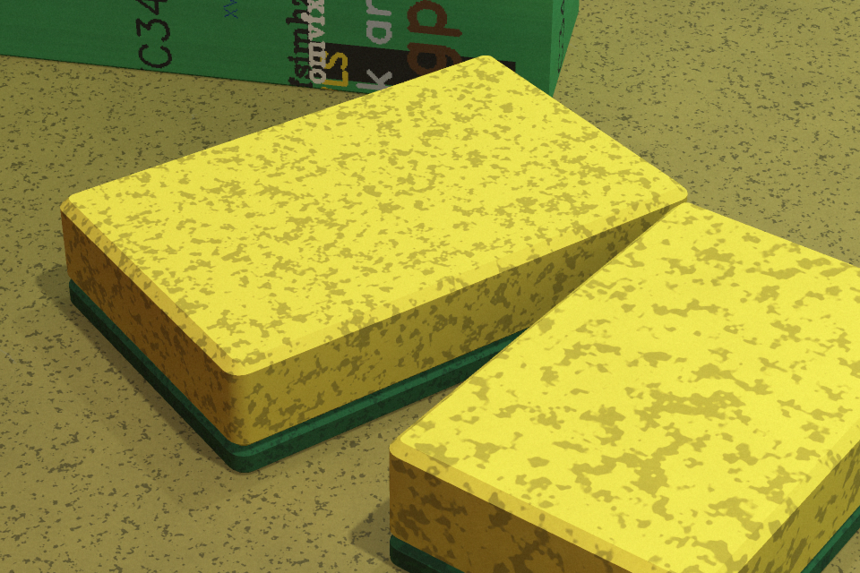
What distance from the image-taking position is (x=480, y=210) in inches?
17.25

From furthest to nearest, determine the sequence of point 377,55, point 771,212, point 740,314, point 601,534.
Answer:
point 377,55, point 771,212, point 740,314, point 601,534

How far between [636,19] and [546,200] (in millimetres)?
139

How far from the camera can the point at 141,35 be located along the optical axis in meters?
0.534

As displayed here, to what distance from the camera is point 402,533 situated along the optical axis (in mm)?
381

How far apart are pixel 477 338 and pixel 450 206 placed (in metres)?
0.030

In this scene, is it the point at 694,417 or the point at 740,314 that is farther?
the point at 740,314

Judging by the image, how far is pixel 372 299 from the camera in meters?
0.412

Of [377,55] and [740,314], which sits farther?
[377,55]

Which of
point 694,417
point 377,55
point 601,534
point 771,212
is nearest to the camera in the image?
point 601,534

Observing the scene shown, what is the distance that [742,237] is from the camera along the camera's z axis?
42.6 centimetres

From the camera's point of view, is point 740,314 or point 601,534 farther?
point 740,314

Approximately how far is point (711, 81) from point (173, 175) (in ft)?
0.518

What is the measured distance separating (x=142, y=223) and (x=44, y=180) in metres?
0.072

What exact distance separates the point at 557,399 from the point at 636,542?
0.040 m

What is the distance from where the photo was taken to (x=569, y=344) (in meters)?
0.396

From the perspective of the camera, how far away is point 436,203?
1.445ft

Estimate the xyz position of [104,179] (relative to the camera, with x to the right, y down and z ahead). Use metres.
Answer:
(-0.077, -0.025, 0.498)

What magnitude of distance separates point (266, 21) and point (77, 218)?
10.7 cm

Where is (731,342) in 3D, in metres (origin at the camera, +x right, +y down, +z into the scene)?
(0.057, 0.011, 0.397)

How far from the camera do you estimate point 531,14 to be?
50.9 cm

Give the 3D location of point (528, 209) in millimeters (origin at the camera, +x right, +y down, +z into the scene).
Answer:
(21, -16, 439)

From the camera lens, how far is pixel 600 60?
1.794ft
